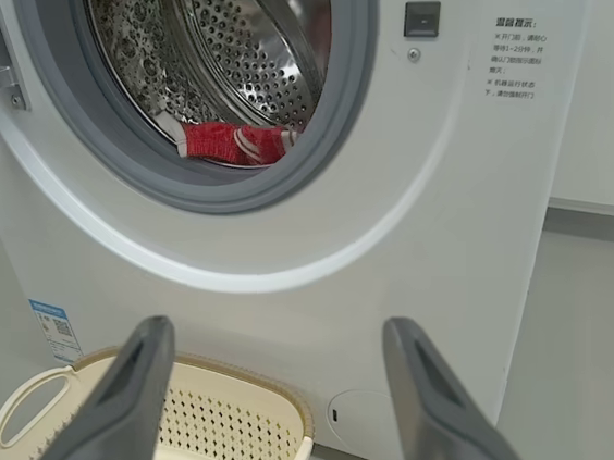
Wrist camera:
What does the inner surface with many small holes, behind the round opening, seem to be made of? It seems to be made of shiny metal, perhaps stainless steel.
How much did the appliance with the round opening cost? Can't tell from the photo
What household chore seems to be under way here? Unloading or loading laundry
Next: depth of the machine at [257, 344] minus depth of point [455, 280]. 106 millimeters behind.
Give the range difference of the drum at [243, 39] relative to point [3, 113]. The drum at [243, 39] sits 273 millimeters further back.
